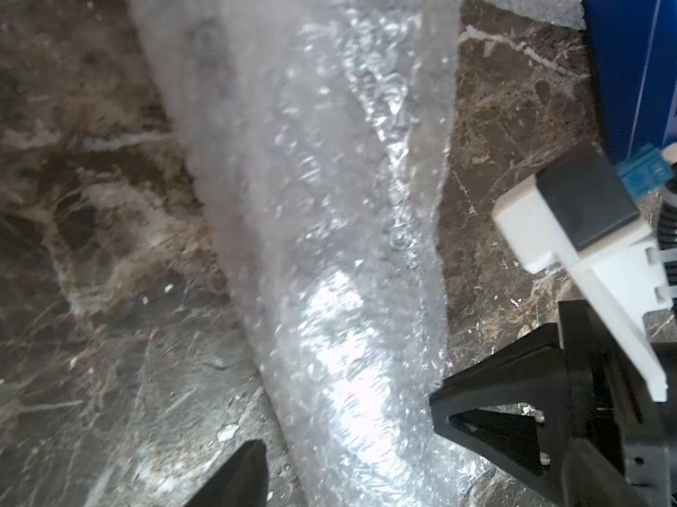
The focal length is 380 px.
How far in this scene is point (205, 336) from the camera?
7.40 inches

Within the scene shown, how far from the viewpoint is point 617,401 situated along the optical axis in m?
0.13

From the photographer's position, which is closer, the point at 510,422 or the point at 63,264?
the point at 63,264

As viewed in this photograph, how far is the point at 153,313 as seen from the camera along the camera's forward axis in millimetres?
180

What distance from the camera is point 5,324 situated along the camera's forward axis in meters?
0.16

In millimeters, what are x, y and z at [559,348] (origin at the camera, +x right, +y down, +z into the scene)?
(100, 41, 157)

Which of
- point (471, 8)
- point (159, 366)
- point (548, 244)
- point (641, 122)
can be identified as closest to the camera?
point (548, 244)

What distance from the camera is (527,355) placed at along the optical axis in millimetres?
166

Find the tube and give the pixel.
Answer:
(322, 259)

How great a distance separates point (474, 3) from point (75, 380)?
0.27 meters

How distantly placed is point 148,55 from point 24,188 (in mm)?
63

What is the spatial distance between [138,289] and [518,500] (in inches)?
12.11

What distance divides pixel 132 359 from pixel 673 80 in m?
0.36

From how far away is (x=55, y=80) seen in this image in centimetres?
16.0

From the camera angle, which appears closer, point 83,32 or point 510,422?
point 83,32

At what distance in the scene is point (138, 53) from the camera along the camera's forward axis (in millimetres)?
168

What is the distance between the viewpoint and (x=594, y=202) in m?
0.12

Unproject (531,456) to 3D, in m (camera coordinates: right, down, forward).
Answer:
(0.093, 0.092, 0.171)
